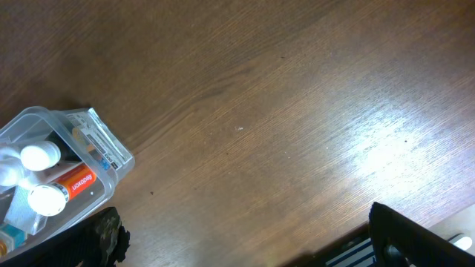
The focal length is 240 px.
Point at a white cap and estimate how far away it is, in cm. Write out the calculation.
Pixel: (40, 155)
Edges: (35, 142), (45, 168)
Span in pixels = sqrt((45 - 35)^2 + (168 - 142)^2) = 28 px
Physical span ≈ 3.0 cm
Depth = focal length * physical span / span in pixels = 240 * 3.0 / 28 = 25.7 cm
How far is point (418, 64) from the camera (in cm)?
33.4
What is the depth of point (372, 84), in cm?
34.2
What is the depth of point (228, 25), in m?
0.327
